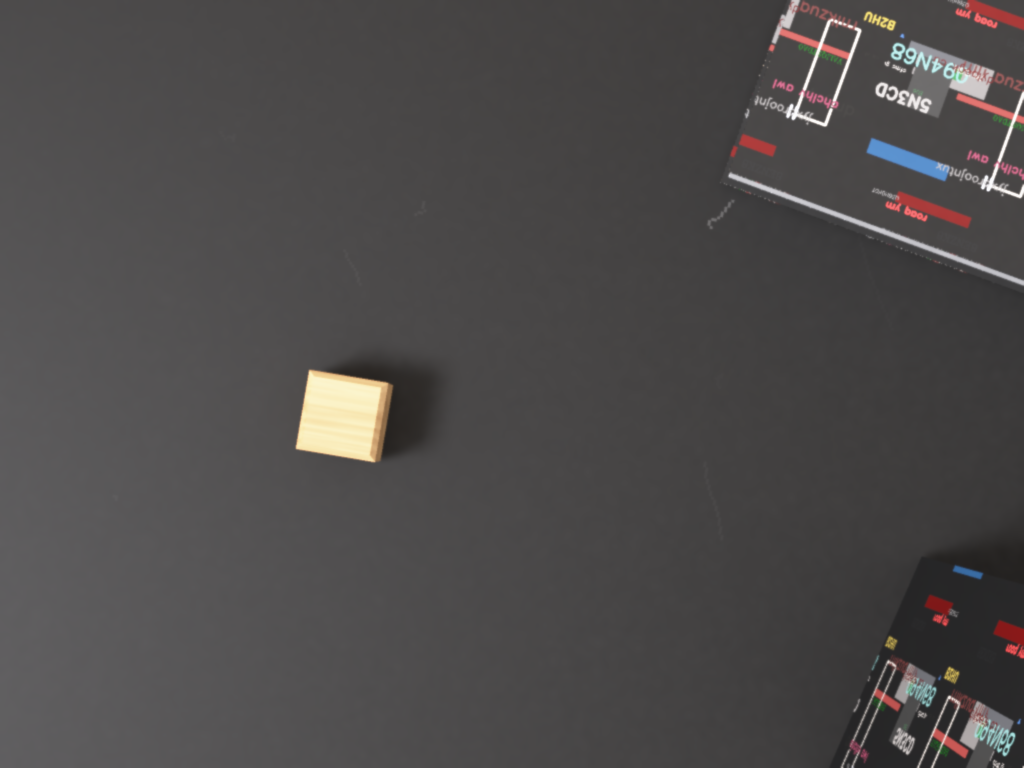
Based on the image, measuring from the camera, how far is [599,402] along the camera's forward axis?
1.458 feet

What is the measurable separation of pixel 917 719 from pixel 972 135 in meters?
0.149

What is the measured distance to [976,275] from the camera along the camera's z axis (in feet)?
1.459

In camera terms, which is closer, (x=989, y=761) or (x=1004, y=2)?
(x=989, y=761)

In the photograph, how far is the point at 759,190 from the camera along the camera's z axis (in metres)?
0.445

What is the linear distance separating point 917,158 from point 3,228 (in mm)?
239

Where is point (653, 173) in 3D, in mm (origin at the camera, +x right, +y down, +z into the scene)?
(38, -56, 447)

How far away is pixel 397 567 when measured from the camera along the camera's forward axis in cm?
44.3

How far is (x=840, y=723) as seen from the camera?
1.449 ft

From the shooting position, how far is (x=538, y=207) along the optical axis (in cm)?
44.6

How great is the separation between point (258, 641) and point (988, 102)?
0.769ft

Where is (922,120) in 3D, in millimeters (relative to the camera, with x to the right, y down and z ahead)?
(104, -67, 429)

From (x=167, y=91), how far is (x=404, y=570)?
0.465ft

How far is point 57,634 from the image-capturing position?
1.451ft

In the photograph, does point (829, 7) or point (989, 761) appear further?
point (829, 7)

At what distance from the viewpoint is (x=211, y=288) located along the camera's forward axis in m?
0.446
